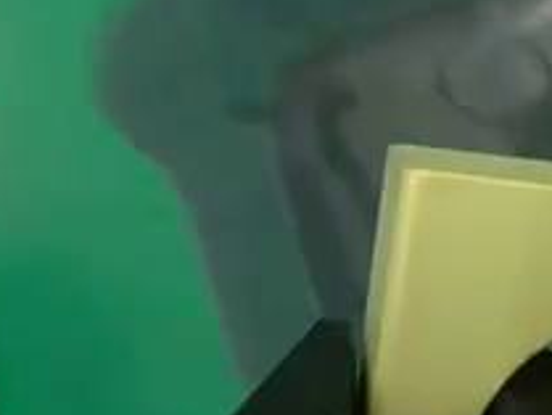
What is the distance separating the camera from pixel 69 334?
0.917 ft

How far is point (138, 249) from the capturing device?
0.268 meters

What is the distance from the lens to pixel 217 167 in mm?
256

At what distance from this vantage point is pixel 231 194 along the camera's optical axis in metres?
0.256

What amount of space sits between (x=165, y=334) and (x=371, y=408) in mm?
193

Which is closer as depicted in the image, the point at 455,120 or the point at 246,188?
the point at 455,120

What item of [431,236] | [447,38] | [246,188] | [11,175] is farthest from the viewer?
[11,175]

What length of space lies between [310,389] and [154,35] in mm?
195

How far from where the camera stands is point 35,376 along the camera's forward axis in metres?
0.286

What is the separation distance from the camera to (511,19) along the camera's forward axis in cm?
22.2

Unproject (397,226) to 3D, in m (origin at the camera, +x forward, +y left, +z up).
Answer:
(0.079, -0.011, -0.002)

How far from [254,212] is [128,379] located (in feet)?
0.231

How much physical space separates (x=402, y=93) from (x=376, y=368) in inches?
6.36

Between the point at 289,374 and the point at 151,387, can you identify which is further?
the point at 151,387

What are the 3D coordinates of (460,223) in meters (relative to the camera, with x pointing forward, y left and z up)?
(0.078, -0.017, -0.001)

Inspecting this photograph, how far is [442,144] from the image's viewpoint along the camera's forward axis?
0.230 m

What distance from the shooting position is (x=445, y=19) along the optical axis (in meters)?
0.228

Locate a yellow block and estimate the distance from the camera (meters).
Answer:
[518,255], 0.078 meters
